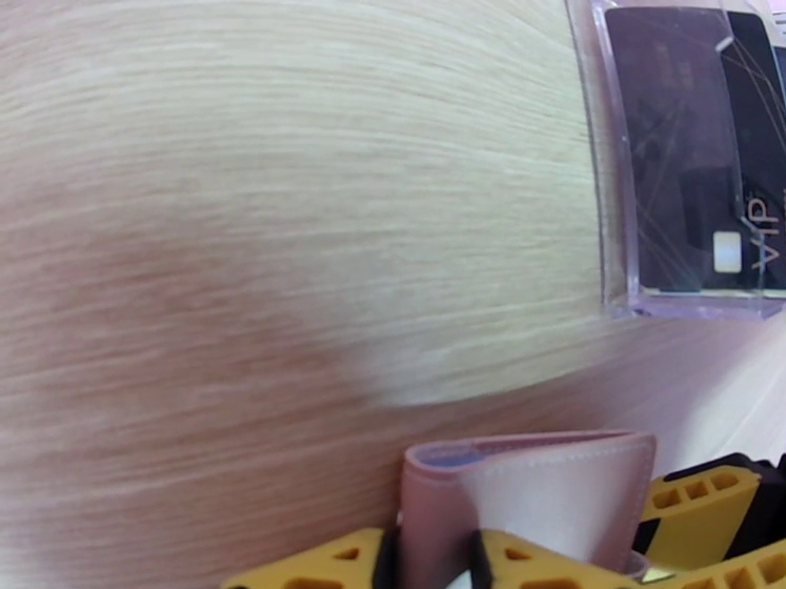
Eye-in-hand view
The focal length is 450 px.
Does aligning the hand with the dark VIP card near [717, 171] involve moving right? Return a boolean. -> True
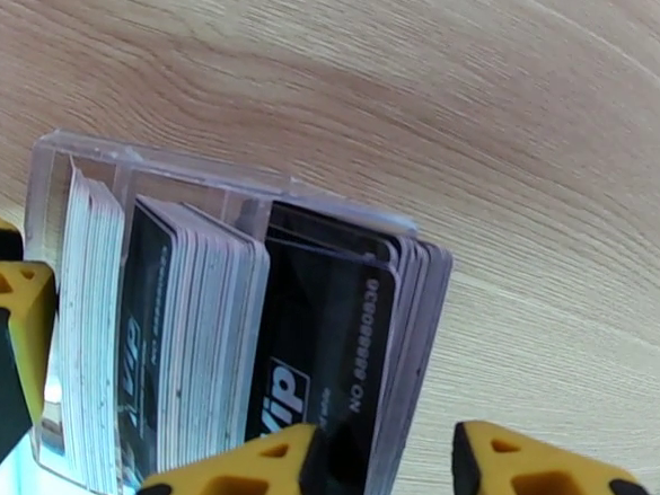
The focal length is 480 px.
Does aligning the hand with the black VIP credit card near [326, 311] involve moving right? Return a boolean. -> False
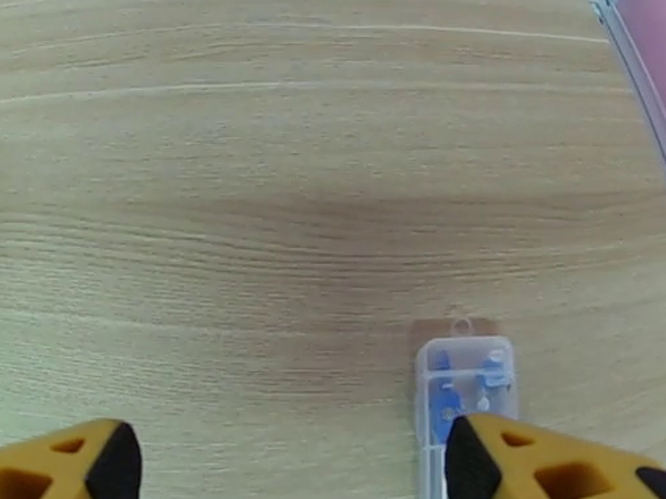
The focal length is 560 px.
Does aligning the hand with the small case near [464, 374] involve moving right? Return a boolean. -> True
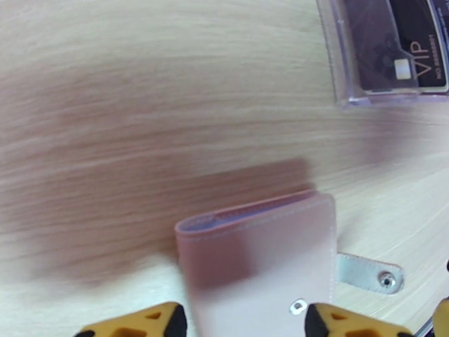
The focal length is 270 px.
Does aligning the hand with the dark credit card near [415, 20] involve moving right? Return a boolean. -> True
